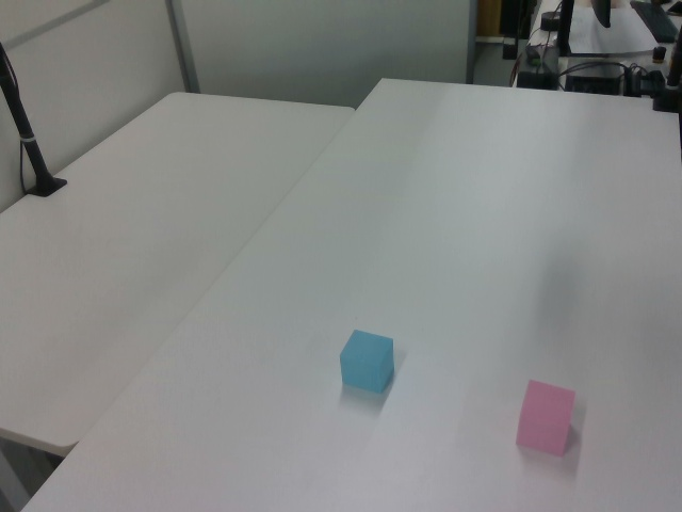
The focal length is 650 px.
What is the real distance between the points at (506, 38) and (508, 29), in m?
0.025
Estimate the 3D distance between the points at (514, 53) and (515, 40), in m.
0.021
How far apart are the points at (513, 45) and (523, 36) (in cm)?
10.2
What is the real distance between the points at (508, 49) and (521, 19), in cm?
4.5
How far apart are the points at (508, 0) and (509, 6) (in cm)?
0.9
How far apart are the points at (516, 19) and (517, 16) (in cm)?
0.5
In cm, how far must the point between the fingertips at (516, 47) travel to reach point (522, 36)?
4.3
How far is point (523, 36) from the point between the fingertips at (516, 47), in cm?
4.3
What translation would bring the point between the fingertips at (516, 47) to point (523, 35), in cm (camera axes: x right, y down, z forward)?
2.0, -2.8, 2.7
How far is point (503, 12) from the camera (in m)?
0.947
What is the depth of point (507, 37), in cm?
98.0
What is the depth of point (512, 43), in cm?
98.3
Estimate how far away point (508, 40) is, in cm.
98.2
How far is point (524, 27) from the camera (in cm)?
105.9
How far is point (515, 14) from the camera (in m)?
0.942
